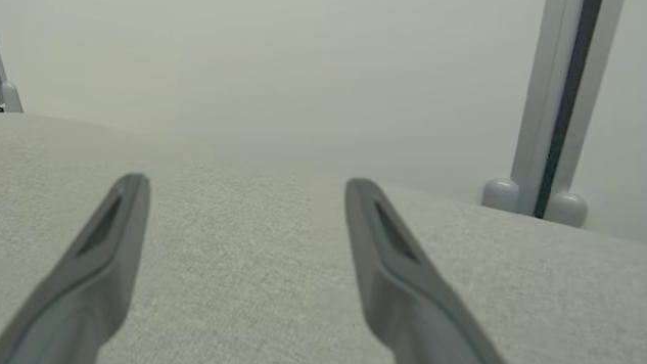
sensor-to-spot at (12, 287) distance = 10.2 inches
camera range to the spot at (643, 63) = 20.4 inches
the spot at (262, 244) depth estimate = 11.9 inches
the spot at (589, 12) depth beyond the spot at (255, 190) = 6.1 inches
